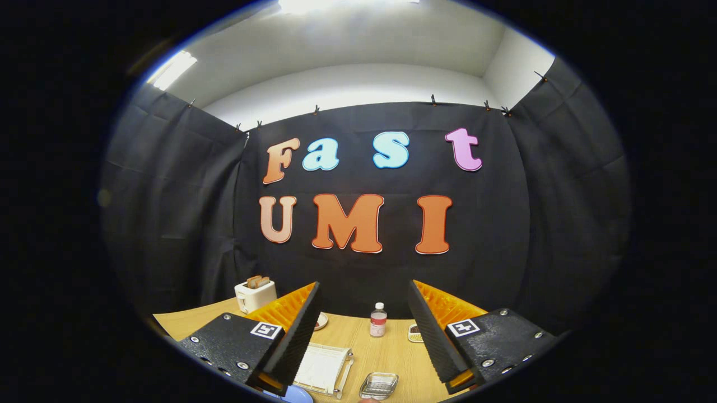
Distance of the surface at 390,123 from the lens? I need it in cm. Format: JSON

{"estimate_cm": 87.3}

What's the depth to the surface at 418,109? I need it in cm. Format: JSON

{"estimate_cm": 84.7}

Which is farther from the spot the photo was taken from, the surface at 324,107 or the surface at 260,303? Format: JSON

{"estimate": "surface at 324,107"}

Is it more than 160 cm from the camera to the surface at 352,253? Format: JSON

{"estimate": false}

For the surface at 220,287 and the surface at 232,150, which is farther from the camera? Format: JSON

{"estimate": "surface at 232,150"}

